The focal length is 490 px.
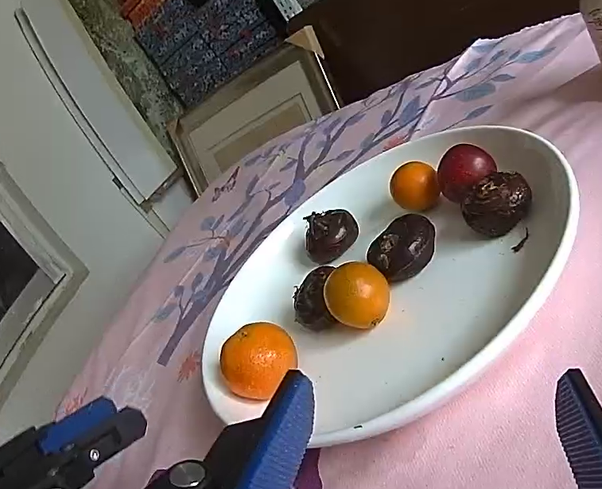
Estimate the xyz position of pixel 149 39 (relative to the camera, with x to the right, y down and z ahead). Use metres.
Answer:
(-0.576, -0.709, 1.588)

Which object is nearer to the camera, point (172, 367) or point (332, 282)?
point (332, 282)

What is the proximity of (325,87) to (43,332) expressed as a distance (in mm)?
1053

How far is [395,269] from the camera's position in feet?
0.933

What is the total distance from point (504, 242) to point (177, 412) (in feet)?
0.896

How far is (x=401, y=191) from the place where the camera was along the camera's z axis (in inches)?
12.93

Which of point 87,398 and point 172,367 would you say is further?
point 87,398

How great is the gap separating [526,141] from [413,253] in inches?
3.96

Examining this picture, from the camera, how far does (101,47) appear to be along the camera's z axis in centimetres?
151.3

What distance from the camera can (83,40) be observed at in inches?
57.38

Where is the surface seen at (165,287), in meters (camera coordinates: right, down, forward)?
(-0.167, 0.050, 0.584)

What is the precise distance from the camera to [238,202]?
0.665 metres

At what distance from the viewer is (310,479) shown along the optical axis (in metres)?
0.232

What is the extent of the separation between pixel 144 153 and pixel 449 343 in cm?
156.4

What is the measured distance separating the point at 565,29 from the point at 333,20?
856mm

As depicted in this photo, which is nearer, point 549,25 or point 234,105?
point 549,25

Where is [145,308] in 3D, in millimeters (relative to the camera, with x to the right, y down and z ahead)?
(-195, 75, 579)

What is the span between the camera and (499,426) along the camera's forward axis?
0.185 m

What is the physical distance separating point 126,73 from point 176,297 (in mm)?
1320

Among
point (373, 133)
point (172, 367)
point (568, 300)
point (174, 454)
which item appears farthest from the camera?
point (373, 133)

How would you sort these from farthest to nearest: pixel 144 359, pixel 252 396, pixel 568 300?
pixel 144 359 > pixel 252 396 > pixel 568 300

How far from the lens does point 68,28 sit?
55.60 inches

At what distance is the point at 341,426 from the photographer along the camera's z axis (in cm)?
23.5
